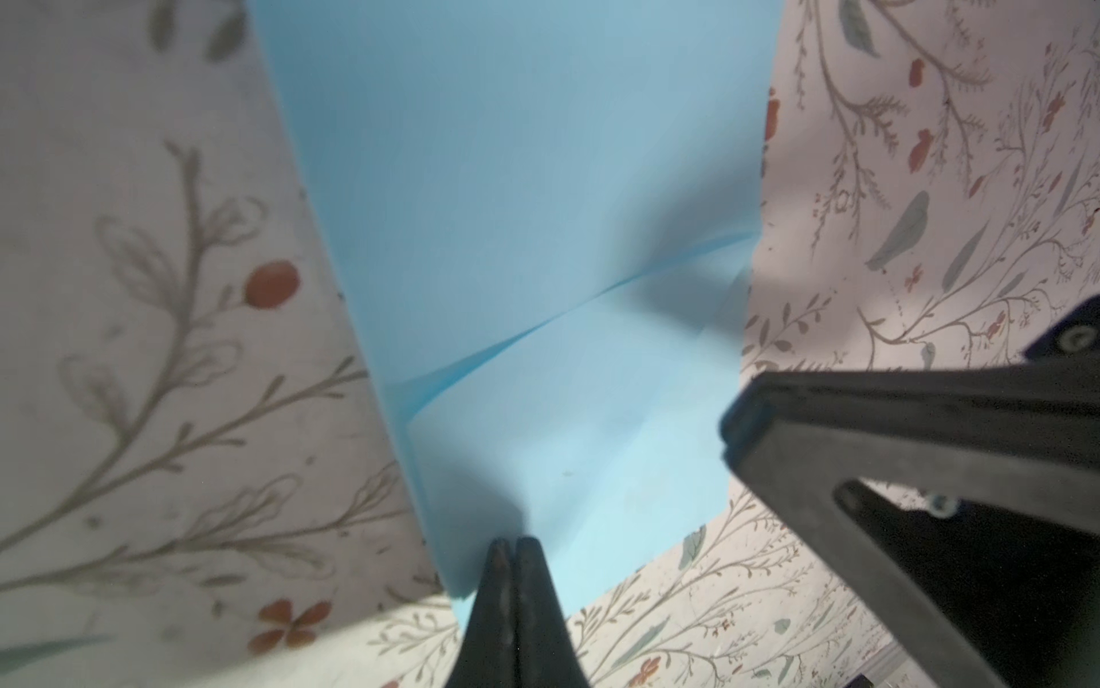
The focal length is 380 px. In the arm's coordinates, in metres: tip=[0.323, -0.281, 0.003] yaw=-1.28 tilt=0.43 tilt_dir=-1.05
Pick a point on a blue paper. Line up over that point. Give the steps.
Blue paper: at (529, 147)
Where the gripper would land: (508, 550)
Gap right in the image ~ 0.004 m
Gap up in the image ~ 0.086 m
Image right, in the arm's axes = (cos(yaw), sin(yaw)) = (cos(-1.28), sin(-1.28)) = (0.287, -0.958)
Image up, in the arm's axes = (-sin(yaw), cos(yaw)) = (0.958, 0.287)
Move = gap right * image right + gap up * image up = 0.004 * (0.287, -0.958) + 0.086 * (0.958, 0.287) = (0.084, 0.021) m
Goal = tip + move = (0.323, -0.281) + (0.084, 0.021) = (0.407, -0.260) m
Length of the move = sqrt(0.084**2 + 0.021**2) = 0.087 m
Already lined up (within 0.02 m)? 0.087 >= 0.02, so no
